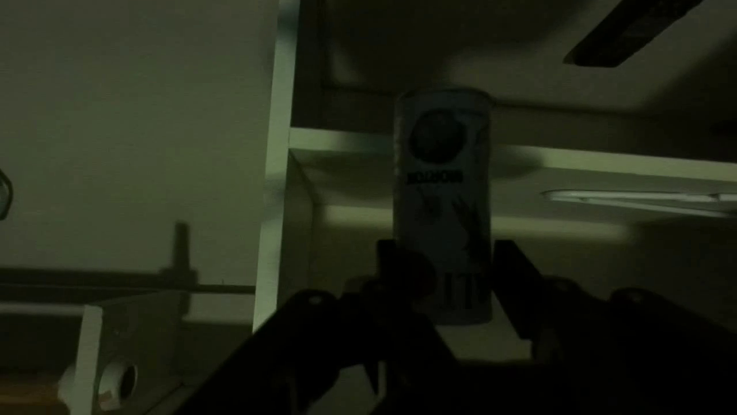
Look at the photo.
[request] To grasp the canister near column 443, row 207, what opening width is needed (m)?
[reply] Approximately 0.037 metres.
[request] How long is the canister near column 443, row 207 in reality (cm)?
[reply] Around 8.7 centimetres, longest side.
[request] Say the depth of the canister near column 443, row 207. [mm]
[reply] The canister near column 443, row 207 sits about 156 millimetres away.
